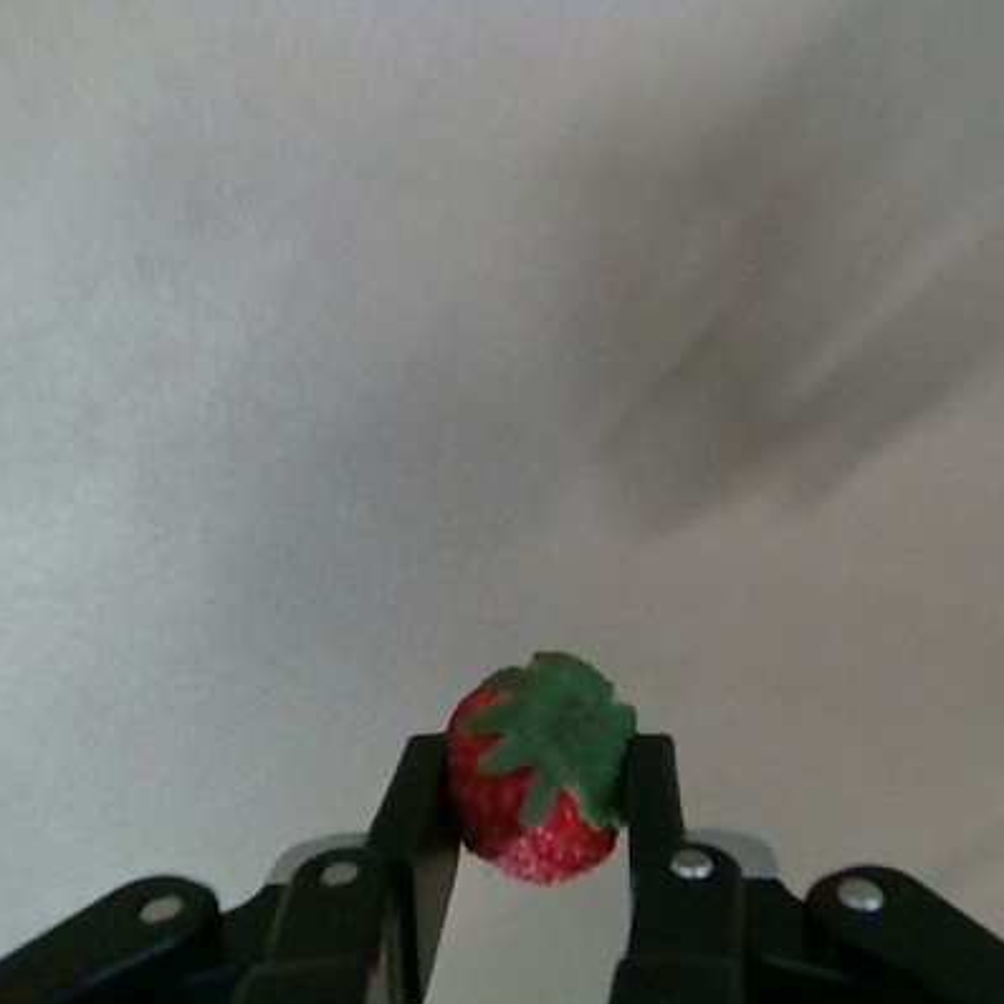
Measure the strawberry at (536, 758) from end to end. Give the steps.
True size ≈ 3.3 cm
Edges: (518, 878), (553, 653)
Size in pixels = √((553 − 518)² + (878 − 653)²) = 228 px
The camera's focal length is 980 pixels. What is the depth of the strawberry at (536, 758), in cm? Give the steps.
Distance = focal length × true size / size in pixels = 980 × 3.3 / 228 = 14.2 cm
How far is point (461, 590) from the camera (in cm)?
22.3
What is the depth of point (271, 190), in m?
0.18
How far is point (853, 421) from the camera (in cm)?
20.3
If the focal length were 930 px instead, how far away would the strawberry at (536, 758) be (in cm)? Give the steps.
Distance = focal length × true size / size in pixels = 930 × 3.3 / 228 = 13.5 cm
